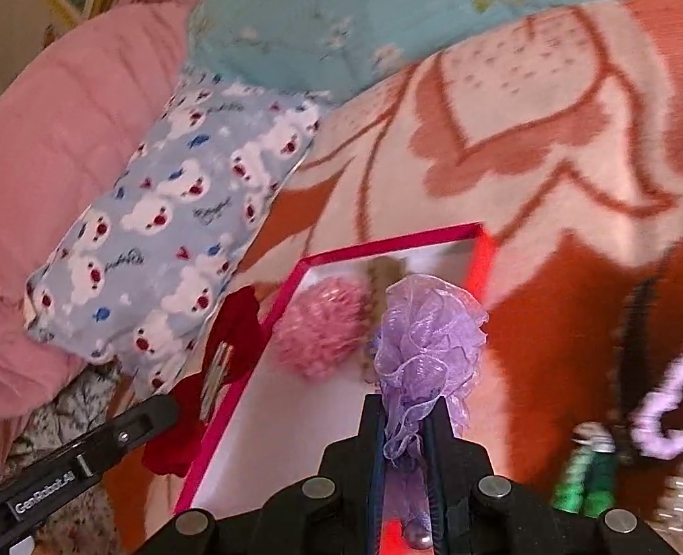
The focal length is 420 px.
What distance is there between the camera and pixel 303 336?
13.35 inches

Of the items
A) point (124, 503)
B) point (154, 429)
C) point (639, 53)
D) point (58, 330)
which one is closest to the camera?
point (154, 429)

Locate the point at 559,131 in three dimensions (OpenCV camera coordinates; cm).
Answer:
(19.5, -13.8, 32.8)

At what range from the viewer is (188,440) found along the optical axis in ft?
0.69

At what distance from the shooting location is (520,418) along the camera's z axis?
0.700 ft

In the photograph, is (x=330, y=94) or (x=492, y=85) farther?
(x=330, y=94)

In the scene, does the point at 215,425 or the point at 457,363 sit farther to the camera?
the point at 215,425

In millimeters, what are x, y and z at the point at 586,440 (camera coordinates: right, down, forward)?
(123, 83, 173)

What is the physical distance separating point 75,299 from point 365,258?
1.409 feet

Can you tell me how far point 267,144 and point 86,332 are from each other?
15.51 inches

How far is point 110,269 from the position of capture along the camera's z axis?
51.5 cm

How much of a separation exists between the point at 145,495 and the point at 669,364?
53.0 centimetres

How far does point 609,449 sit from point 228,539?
18.6 centimetres

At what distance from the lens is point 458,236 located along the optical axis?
1.034ft

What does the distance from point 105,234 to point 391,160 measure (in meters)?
0.40

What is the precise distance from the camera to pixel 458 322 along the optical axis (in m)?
0.12

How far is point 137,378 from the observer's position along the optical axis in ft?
1.77

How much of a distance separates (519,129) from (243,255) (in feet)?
1.42

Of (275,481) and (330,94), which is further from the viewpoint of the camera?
(330,94)

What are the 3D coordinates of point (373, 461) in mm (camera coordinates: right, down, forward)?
(6, 40, 85)

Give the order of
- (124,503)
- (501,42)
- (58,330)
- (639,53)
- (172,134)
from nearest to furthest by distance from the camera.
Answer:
1. (639,53)
2. (501,42)
3. (124,503)
4. (58,330)
5. (172,134)

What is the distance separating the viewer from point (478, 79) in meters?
0.43

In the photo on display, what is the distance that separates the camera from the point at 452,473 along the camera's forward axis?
0.255 ft
